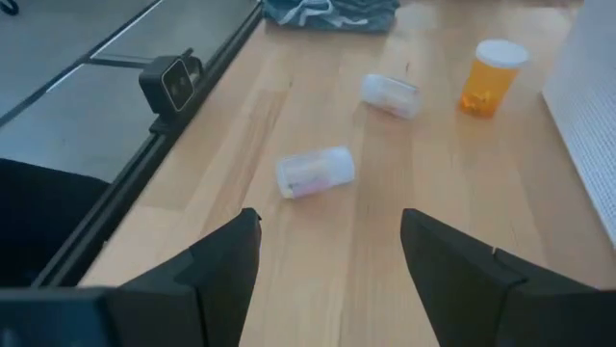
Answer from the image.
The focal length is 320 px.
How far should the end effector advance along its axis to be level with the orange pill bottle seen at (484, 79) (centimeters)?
Looks like 21.5 cm.
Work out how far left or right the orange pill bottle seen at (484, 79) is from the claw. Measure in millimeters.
Looks like 158 mm to the right.
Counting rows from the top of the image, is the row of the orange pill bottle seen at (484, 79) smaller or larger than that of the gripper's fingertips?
The row number is smaller for the orange pill bottle seen at (484, 79).
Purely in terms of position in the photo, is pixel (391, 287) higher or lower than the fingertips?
Pixel (391, 287) is lower in the photo.
